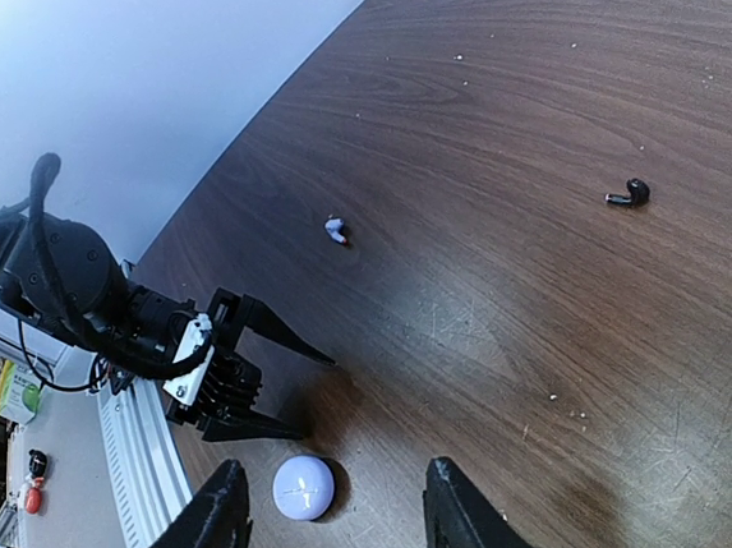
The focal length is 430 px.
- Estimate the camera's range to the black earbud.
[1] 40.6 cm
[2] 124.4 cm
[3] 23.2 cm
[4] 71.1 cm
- 3
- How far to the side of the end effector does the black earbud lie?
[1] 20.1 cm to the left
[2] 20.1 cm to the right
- 2
